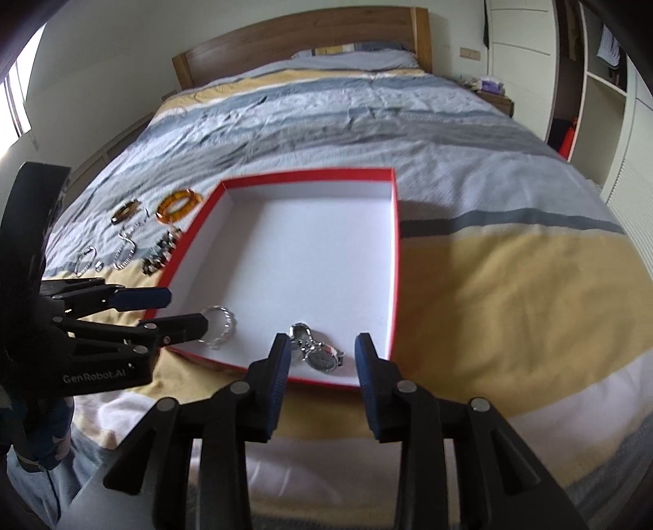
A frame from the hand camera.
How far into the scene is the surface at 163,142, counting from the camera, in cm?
About 69.0 cm
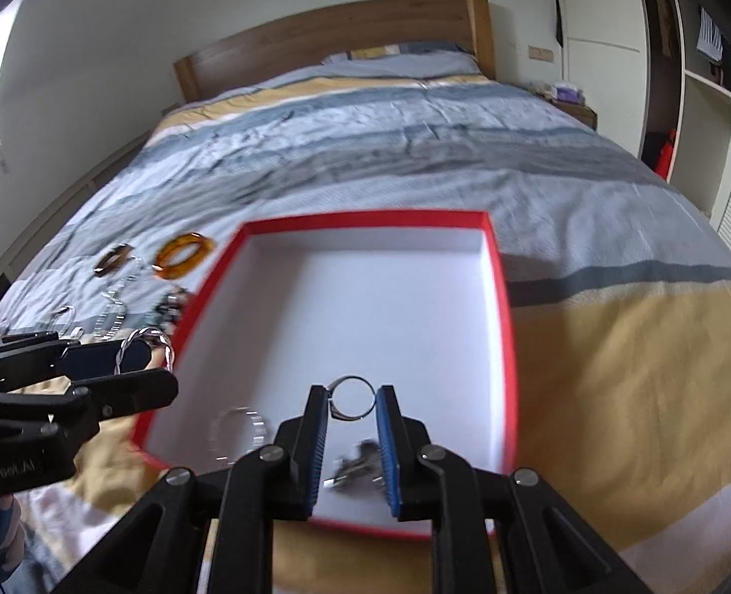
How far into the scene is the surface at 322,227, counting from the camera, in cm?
About 24.4 cm
